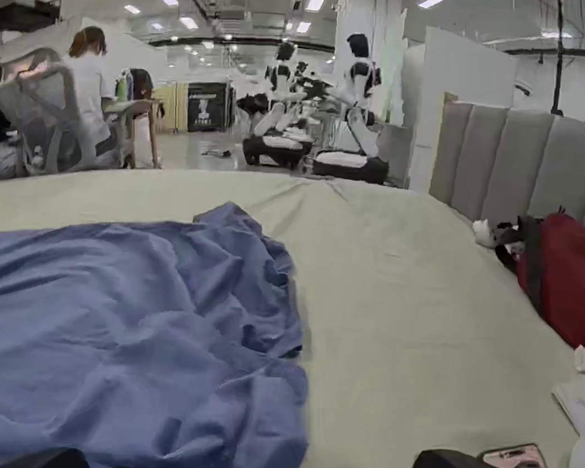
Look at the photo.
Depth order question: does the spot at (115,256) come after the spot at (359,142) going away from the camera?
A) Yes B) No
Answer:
B
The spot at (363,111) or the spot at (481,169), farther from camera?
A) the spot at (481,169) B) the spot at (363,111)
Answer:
B
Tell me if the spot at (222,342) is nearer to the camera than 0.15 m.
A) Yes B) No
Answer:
B
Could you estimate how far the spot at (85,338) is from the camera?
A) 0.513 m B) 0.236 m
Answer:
B
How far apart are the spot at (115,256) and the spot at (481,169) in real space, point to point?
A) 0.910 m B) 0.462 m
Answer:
A
